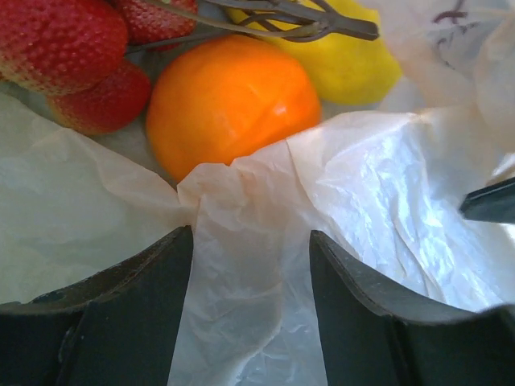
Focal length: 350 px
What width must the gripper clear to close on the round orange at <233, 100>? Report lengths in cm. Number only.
5.3
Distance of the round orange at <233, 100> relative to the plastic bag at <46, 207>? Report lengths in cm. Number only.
9.2
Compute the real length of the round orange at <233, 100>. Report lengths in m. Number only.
0.077
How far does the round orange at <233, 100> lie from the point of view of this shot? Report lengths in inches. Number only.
5.6
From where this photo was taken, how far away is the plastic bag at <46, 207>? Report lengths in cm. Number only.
14.8
